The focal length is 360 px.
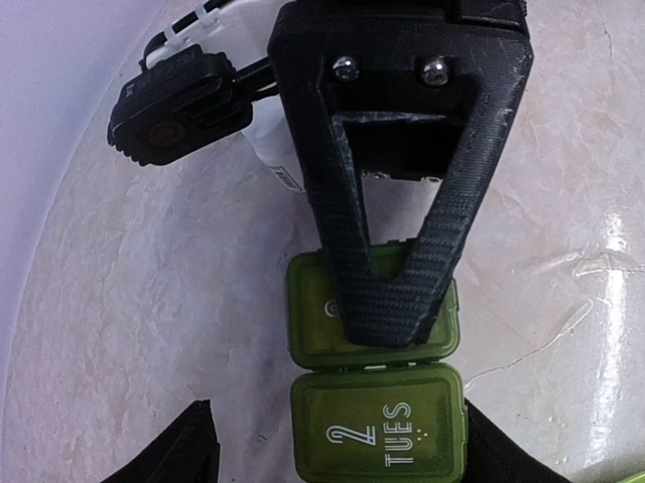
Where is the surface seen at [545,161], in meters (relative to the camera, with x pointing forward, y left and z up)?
(0.170, -0.125, 0.046)

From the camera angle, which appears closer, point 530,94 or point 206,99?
point 206,99

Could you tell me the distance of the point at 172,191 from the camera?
27.5cm

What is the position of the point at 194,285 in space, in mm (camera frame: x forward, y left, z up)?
(232, 89, -29)

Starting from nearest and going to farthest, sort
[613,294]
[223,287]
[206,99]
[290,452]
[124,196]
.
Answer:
[206,99], [613,294], [290,452], [223,287], [124,196]

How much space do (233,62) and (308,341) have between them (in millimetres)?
101

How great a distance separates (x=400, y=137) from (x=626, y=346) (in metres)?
0.15

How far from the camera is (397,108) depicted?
86 millimetres

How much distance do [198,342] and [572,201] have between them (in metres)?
0.24

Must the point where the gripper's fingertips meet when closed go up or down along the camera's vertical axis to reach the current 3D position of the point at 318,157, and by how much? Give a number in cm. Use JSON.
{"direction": "up", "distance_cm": 7.0}

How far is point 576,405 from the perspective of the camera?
125 millimetres

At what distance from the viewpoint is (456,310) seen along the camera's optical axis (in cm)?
7.9

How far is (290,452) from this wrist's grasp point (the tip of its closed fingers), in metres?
0.10

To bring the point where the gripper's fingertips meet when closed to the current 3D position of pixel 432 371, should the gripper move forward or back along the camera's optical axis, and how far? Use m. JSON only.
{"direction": "back", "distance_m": 0.019}

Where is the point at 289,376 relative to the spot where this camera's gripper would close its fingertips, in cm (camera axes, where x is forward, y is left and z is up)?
(9.0, 2.0, -2.3)

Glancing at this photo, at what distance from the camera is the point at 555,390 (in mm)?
132

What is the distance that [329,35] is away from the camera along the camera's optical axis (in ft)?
0.25

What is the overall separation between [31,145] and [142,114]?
1.461 ft

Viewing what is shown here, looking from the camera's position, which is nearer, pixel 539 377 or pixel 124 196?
pixel 539 377

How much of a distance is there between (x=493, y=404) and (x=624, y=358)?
0.234ft

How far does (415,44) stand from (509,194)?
129 millimetres

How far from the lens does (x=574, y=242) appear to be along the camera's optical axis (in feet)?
0.49

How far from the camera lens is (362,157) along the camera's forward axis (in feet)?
0.35

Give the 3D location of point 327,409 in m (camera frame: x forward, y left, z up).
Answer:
(0.079, -0.001, -0.040)

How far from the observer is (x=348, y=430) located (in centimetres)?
7.7

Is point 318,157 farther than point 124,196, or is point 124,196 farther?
point 124,196

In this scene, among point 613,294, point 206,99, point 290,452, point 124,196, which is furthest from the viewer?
point 124,196
